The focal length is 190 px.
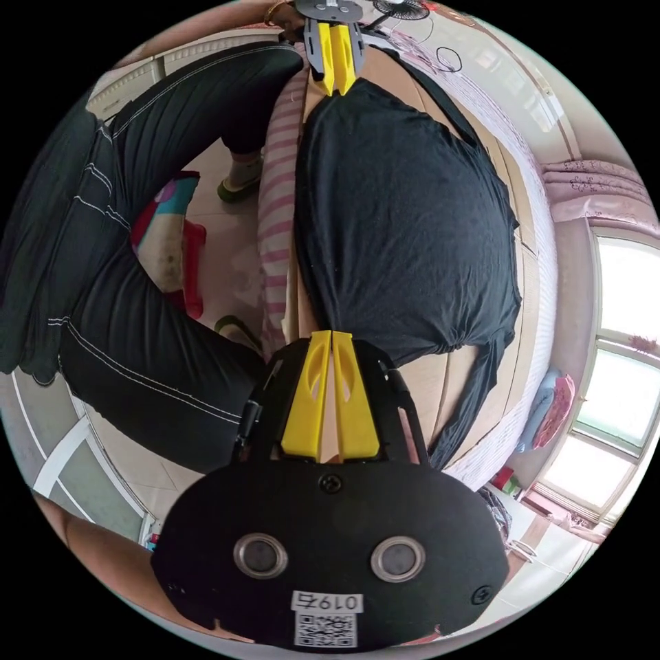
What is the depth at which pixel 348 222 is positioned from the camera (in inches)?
12.20

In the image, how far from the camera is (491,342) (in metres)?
0.53

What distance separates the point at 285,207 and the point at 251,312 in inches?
35.91

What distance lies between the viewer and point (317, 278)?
0.31m

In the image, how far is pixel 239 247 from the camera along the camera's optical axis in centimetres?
103.4

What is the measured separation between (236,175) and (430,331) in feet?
3.73

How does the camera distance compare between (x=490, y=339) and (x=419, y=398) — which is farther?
(x=490, y=339)

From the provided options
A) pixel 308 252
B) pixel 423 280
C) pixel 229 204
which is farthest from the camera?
pixel 229 204

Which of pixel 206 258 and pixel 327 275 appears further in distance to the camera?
pixel 206 258

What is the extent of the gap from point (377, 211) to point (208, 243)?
108.5 cm

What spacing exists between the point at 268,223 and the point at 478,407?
2.959 feet

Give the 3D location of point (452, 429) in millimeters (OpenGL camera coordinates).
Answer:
(413, -312, -528)

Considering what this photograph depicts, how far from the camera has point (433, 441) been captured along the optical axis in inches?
20.34

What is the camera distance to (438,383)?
46.9 cm

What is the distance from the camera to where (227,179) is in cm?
79.9

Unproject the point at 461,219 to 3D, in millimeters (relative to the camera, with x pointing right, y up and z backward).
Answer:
(364, 316, -403)

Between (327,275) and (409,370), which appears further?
(409,370)

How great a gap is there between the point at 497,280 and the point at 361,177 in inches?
23.03

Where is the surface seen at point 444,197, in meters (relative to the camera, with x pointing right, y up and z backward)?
(0.296, 0.351, -0.371)

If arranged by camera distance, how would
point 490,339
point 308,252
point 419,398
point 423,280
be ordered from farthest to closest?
point 490,339
point 419,398
point 423,280
point 308,252

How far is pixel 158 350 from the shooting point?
0.26m

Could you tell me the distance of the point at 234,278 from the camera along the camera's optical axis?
41.75 inches

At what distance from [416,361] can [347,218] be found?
1.102 ft
